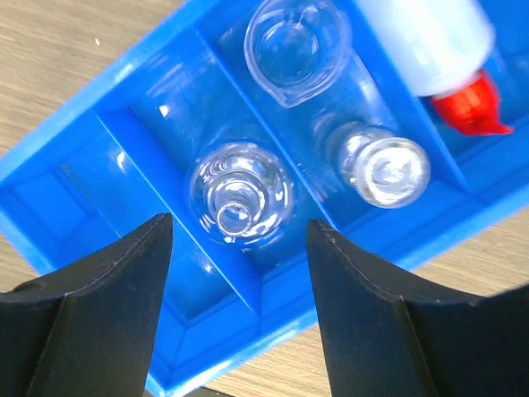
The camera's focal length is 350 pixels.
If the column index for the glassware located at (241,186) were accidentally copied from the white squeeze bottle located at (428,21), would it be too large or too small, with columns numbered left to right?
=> too large
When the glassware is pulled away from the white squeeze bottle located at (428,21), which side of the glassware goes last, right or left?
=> right
